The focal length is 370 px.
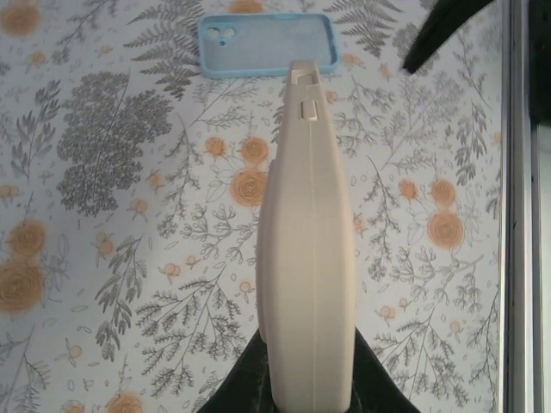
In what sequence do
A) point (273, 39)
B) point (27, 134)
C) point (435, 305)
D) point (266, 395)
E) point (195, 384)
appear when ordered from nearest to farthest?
point (266, 395)
point (195, 384)
point (435, 305)
point (27, 134)
point (273, 39)

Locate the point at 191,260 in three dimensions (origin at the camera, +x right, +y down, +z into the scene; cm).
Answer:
(-7.6, 4.9, 34.7)

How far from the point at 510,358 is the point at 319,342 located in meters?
0.373

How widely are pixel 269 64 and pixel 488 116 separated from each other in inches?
10.20

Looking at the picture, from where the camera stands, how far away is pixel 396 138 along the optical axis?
398 millimetres

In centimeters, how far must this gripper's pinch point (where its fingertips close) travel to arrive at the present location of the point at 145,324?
27.2

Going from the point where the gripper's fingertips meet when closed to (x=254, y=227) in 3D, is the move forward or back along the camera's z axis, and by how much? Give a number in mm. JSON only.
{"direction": "forward", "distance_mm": 265}

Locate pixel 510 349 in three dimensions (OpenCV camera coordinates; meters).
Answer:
(0.227, 0.138, 0.342)

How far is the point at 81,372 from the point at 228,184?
7.97 inches

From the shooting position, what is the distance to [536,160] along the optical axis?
402 mm

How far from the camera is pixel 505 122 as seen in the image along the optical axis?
41.5 cm

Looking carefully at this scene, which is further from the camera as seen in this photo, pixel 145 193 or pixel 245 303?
pixel 145 193

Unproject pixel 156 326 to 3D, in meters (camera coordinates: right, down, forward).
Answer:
(-0.103, 0.104, 0.329)

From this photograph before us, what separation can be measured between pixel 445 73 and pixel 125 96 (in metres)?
0.360

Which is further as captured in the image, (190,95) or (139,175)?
(190,95)

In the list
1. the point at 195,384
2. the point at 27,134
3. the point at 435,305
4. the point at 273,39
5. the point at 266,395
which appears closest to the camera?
the point at 266,395

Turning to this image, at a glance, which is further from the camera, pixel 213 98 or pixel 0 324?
pixel 213 98

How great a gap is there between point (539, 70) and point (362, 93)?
0.225 metres

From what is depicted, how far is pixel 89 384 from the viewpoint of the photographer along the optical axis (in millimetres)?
314

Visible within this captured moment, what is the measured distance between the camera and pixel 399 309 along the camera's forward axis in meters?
0.346

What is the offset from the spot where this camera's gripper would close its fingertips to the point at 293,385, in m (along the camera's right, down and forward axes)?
(-0.005, -0.003, -0.030)

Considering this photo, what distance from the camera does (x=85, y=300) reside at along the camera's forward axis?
1.089ft

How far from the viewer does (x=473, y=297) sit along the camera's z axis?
354 mm

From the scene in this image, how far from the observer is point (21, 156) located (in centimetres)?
36.5

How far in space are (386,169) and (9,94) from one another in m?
0.387

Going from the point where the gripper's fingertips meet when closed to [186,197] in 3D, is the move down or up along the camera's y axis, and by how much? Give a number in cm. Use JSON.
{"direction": "up", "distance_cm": 4.3}

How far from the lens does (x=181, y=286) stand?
1.116 ft
